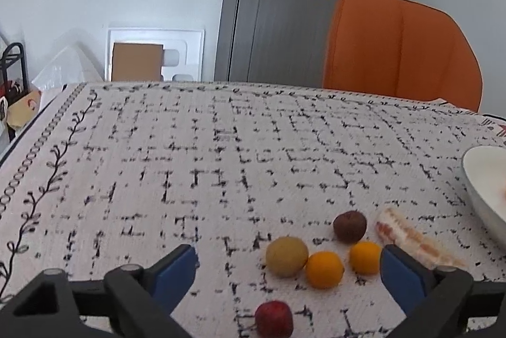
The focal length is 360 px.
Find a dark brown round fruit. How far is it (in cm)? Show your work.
Position in the image: (350, 225)
Edge pixels: (335, 234), (366, 220)
Span in pixels = sqrt((366 - 335)**2 + (234 - 220)**2) = 34 px
Real span ~ 2.5 cm
Depth = focal length * real span / span in pixels = 360 * 2.5 / 34 = 26.5 cm
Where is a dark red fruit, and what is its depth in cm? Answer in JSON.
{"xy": [273, 318], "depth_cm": 17.7}
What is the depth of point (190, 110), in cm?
39.5
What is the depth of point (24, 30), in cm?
127.8
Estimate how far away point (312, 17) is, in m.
1.613
